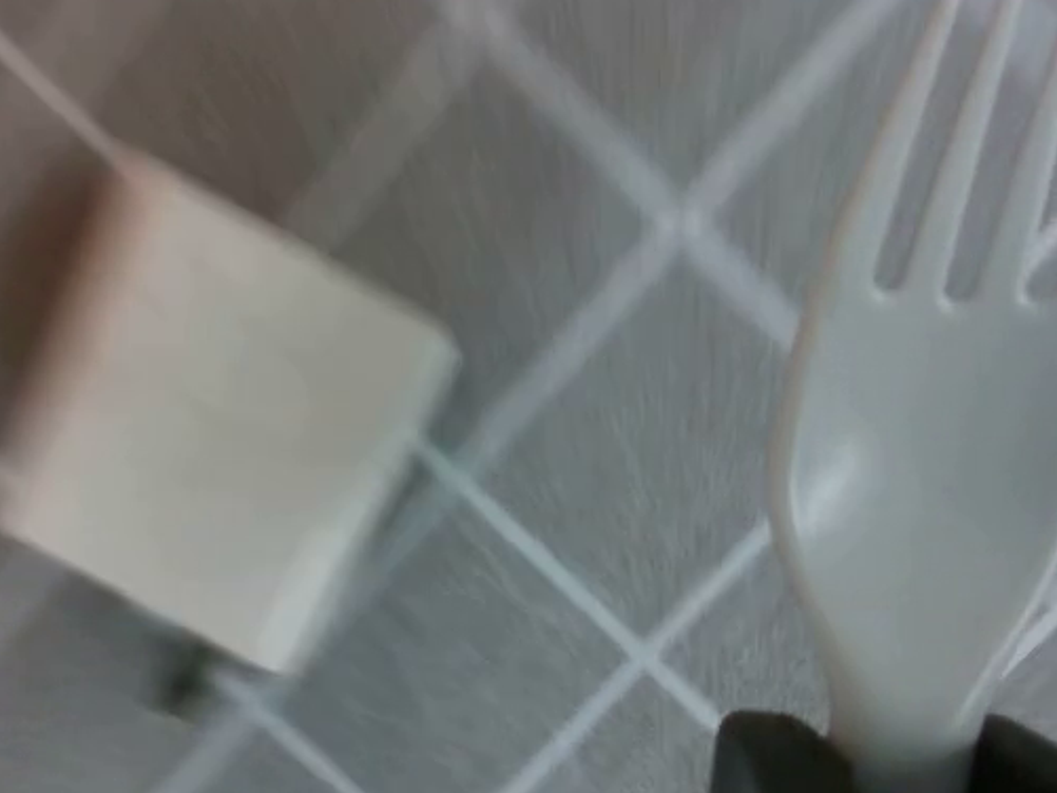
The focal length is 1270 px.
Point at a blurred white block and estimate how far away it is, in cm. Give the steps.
Location: (226, 446)
Edge pixels: (121, 593), (301, 245)
Apparent size = √((301 - 121)² + (593 - 245)²) = 392 px
Actual size ≈ 6.1 cm
Distance from the camera = focal length × actual size / apparent size = 1270 × 6.1 / 392 = 19.8 cm
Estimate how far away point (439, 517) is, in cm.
22.6
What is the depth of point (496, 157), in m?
0.217
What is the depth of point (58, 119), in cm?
22.2
